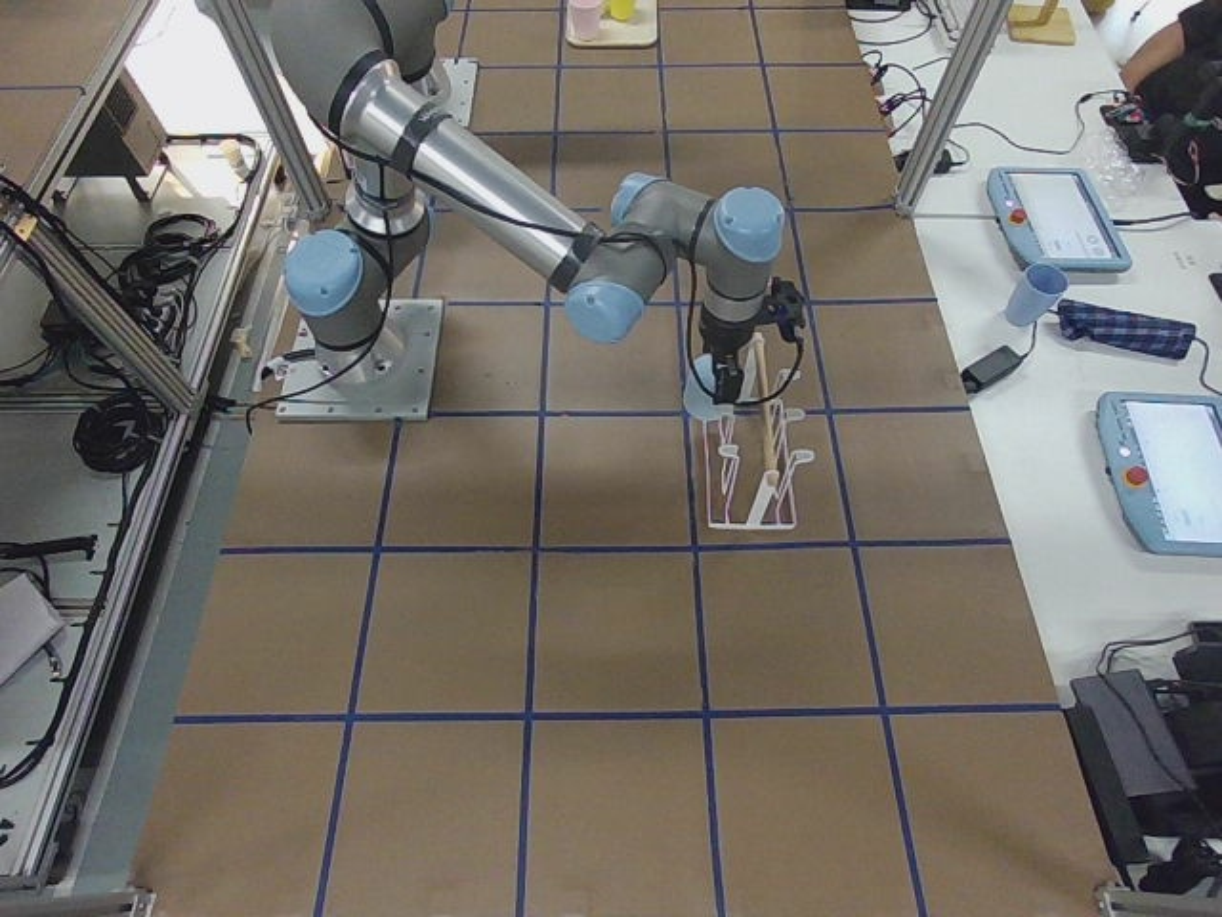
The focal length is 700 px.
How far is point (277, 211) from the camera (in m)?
2.534
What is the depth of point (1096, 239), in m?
1.430
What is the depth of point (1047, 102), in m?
1.711
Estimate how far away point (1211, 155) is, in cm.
175.9
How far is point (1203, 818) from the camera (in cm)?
86.6
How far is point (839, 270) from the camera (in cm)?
134.0
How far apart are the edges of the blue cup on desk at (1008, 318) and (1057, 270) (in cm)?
12.0
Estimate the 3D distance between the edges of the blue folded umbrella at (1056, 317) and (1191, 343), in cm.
24.0
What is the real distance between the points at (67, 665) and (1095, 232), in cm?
244.5
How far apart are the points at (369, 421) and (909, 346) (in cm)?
94.5
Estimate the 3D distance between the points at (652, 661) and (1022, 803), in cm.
49.4
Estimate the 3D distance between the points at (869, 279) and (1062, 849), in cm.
93.3
